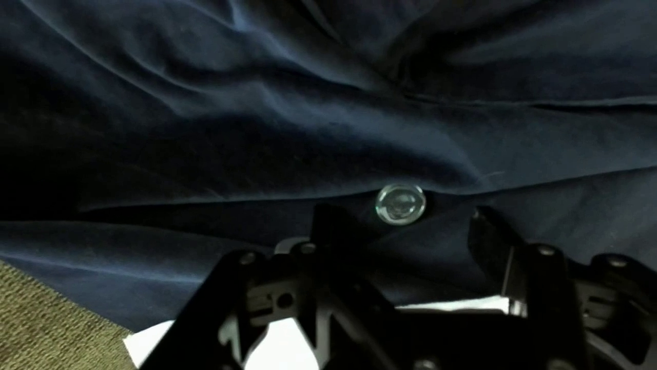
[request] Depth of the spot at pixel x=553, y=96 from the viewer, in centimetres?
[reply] 15.6 centimetres from the camera.
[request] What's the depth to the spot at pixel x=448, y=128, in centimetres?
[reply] That's 14.2 centimetres.
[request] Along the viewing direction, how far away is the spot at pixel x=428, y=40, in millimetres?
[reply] 163 millimetres or so.
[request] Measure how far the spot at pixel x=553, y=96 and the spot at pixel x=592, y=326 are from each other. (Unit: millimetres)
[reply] Close to 106 millimetres.
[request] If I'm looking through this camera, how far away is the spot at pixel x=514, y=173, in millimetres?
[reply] Maybe 152 millimetres.
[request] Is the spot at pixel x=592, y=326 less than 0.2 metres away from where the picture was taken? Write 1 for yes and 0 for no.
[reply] 1
